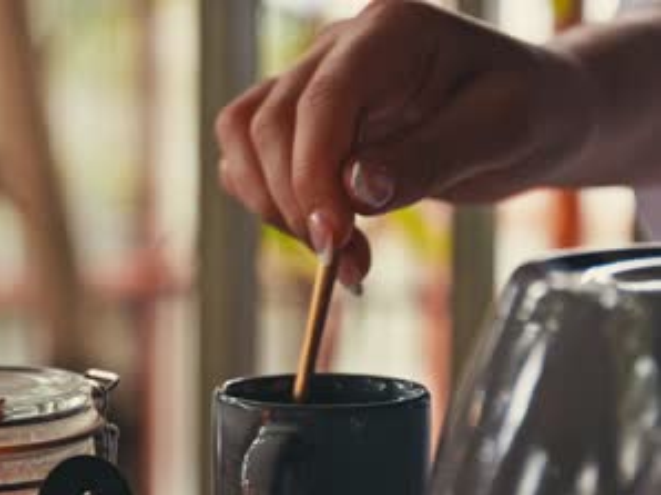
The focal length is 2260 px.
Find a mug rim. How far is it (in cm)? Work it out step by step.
Pixel: (320, 407)
Endpoints: (216, 394), (429, 394)
Size in the image = 429 - 216 = 213 px
True size ≈ 8.3 cm
Distance = focal length * true size / size in the image = 2260 * 8.3 / 213 = 88.1 cm
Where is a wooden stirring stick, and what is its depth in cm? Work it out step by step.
Pixel: (316, 325)
Endpoints: (298, 402), (331, 254)
Size in the image = sqrt((331 - 298)^2 + (402 - 254)^2) = 152 px
True size ≈ 6.0 cm
Distance = focal length * true size / size in the image = 2260 * 6.0 / 152 = 89.2 cm
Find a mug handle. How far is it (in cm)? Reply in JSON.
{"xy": [265, 493], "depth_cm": 83.4}
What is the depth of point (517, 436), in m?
0.669
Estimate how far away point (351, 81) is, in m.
1.040
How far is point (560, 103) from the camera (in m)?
1.183
